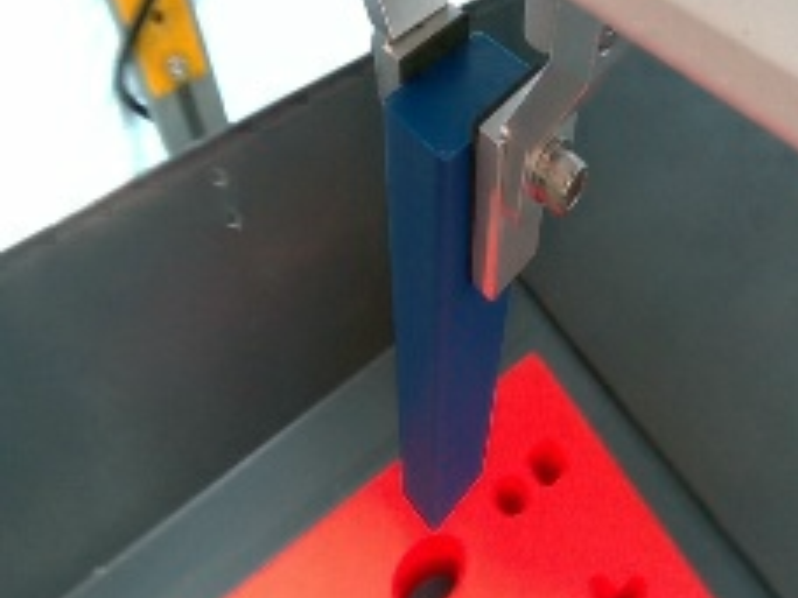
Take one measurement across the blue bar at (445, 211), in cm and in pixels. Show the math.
Physical size ≈ 15.2 cm
Opposite edges: (420, 511), (460, 47)
Size in pixels = √((460 − 420)² + (511 − 47)²) = 466 px
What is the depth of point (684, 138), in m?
0.34
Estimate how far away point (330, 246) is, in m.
0.34
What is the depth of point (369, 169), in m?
0.33
